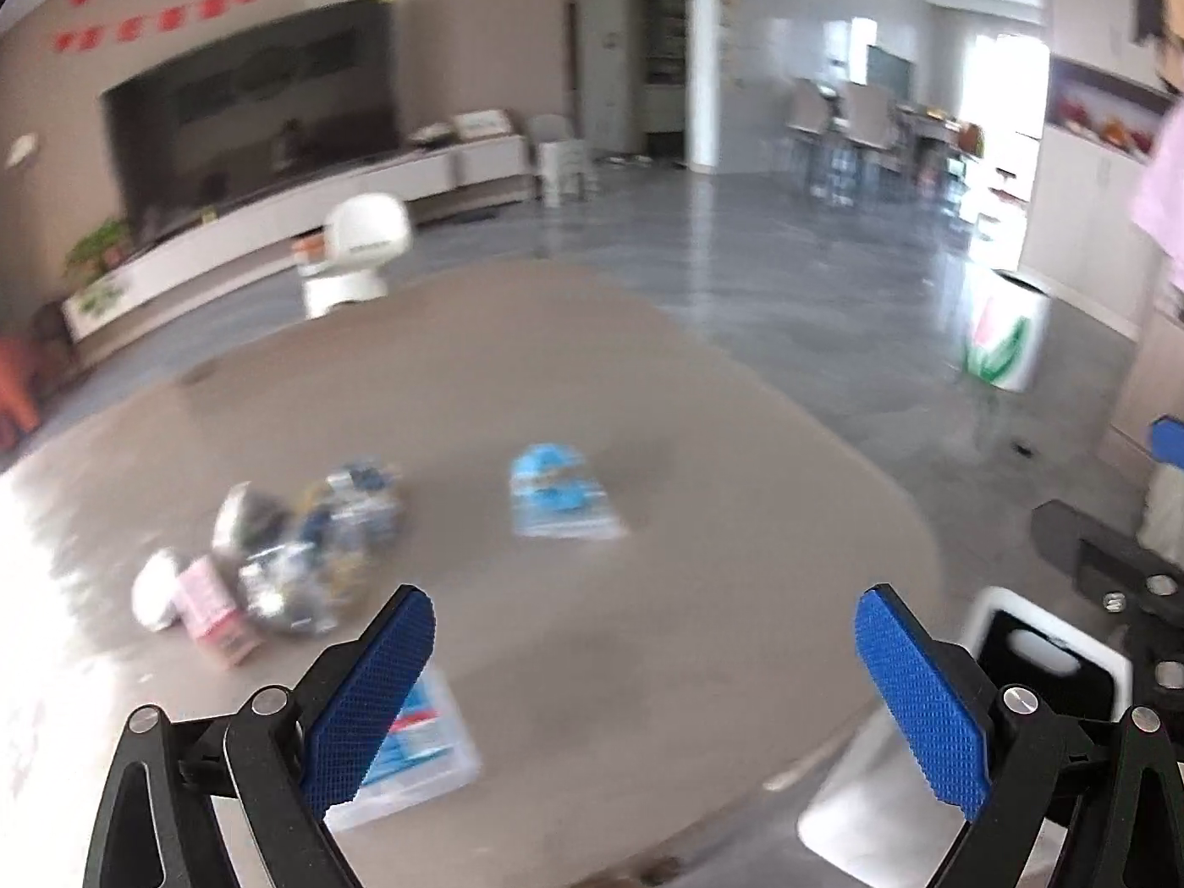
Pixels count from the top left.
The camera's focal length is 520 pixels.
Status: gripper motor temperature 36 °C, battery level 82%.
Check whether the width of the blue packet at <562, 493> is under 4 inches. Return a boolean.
true
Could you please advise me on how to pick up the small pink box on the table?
Grip it gently by its opposite sides so that the box isn't crushed.
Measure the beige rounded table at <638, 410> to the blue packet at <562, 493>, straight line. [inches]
4.6 inches
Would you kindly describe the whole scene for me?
A gripper with blue pads is held over a brownish table with a few small items on it, including a pink box and clear plastic bags. Beyond the table is a room with a shiny grey floor, a large television above a long white cabinet, and a small white chair. Dining chairs and a table can be seen near a bright opening in the background.
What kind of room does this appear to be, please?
A living room with a dining area
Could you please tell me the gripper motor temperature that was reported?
The reported gripper motor temperature is 36 °C.
